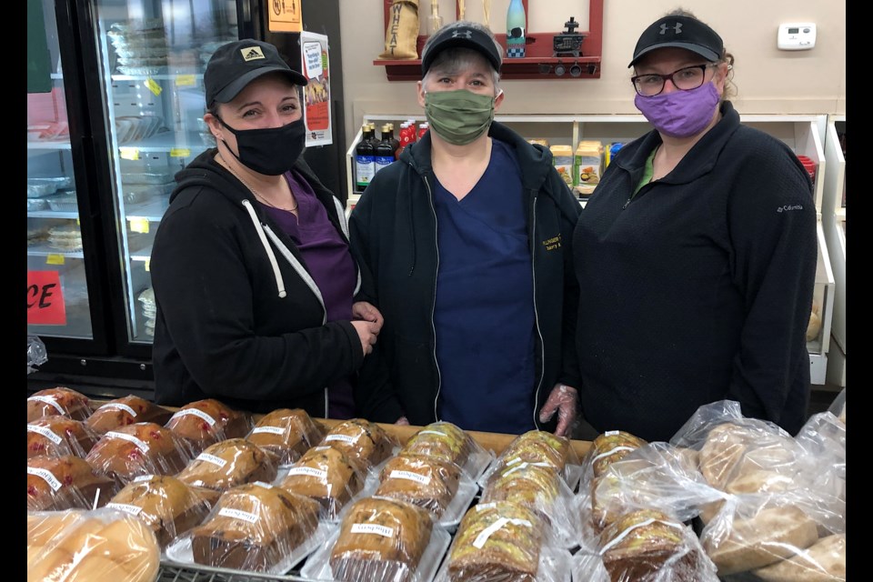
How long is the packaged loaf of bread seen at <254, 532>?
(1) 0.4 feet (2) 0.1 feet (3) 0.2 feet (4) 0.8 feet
(4)
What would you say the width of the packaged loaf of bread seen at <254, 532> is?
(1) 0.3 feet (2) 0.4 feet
(2)
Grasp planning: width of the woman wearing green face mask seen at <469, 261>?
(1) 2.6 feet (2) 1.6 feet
(2)
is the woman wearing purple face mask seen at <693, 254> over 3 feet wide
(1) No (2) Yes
(1)
